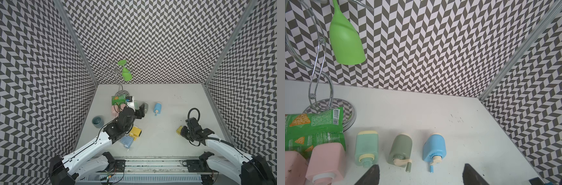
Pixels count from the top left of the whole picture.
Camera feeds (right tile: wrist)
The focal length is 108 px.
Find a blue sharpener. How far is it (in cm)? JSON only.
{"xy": [435, 147], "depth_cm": 33.5}
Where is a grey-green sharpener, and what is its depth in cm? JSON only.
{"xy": [400, 148], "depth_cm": 29.3}
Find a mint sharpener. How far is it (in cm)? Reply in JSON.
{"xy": [366, 148], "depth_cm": 27.1}
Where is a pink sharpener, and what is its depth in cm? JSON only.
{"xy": [326, 160], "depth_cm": 23.2}
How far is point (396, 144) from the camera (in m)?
0.301
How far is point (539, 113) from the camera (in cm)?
54.7
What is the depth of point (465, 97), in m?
0.758
